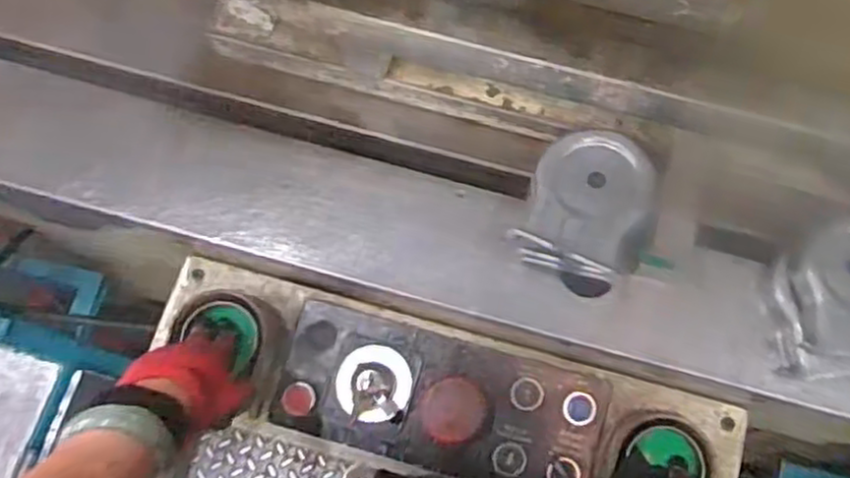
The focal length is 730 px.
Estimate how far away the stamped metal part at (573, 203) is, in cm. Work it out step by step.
Opposite edges: (626, 136), (565, 285)
Real span ≈ 13.6 cm
Apparent span = sqrt((626 - 565)^2 + (285 - 136)^2) = 161 px
Distance from the camera = focal length * real span / apparent span = 730 * 13.6 / 161 = 61.7 cm
